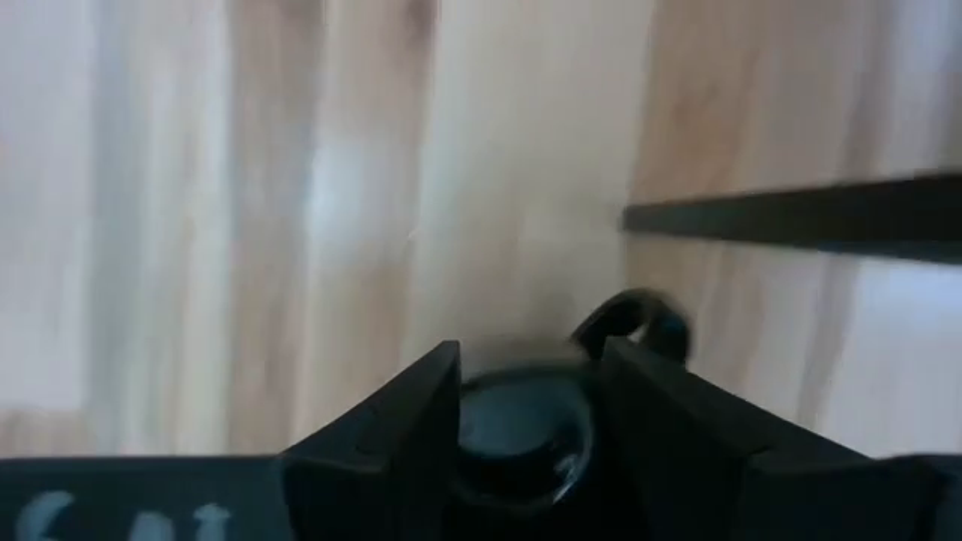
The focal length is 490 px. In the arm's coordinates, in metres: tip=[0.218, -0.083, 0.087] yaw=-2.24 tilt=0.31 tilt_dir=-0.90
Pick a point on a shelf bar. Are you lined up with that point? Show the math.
Shelf bar: pixel (795, 214)
Spot straight below the gripper: (494, 308)
Gap right in the image ≈ 0.059 m
Gap up in the image ≈ 0.032 m
Image right, in the arm's axes = (cos(yaw), sin(yaw)) = (cos(-2.24), sin(-2.24)) = (-0.620, -0.784)
Image up, in the arm's axes = (-sin(yaw), cos(yaw)) = (0.784, -0.620)
Move = gap right * image right + gap up * image up = 0.059 * (-0.620, -0.784) + 0.032 * (0.784, -0.620) = (-0.011, -0.066) m
New position = tip + move = (0.218, -0.083) + (-0.011, -0.066) = (0.207, -0.149) m
Distance to move = sqrt((-0.011)^2 + (-0.066)^2) = 0.067 m
Lined up (within 0.02 m)? 0.067 >= 0.02, so no
